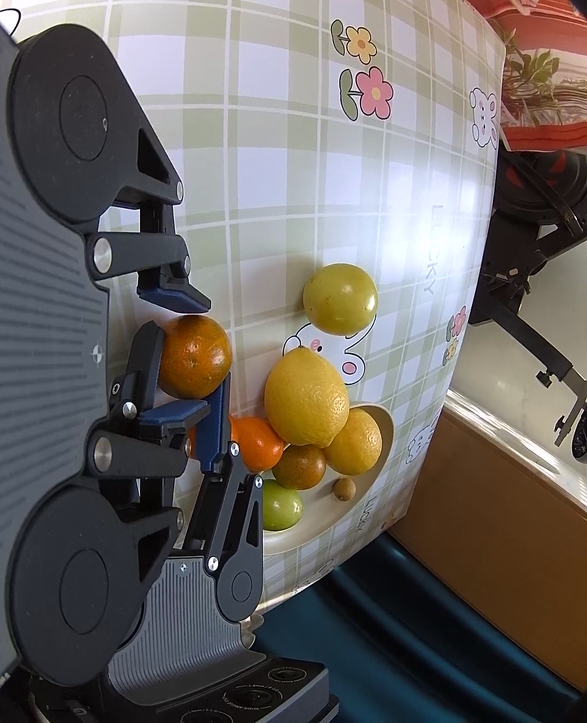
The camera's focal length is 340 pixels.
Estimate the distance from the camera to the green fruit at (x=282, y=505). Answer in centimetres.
About 24.8 cm
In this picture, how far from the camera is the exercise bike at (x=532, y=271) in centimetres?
About 63.8 cm
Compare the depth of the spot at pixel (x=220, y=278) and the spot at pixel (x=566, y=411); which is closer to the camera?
The spot at pixel (x=220, y=278)
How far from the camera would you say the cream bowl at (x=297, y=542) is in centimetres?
About 33.8 cm
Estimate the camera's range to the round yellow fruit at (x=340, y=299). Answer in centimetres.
About 19.2 cm
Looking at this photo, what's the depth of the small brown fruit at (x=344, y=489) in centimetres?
About 34.8 cm
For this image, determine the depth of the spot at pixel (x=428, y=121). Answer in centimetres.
About 21.2 cm
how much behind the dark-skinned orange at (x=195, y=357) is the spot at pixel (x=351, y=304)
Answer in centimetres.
About 4.5 cm
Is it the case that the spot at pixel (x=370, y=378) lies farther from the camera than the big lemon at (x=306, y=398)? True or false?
True
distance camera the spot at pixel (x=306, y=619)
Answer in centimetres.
About 51.2 cm
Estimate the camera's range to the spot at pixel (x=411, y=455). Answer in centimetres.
About 48.3 cm
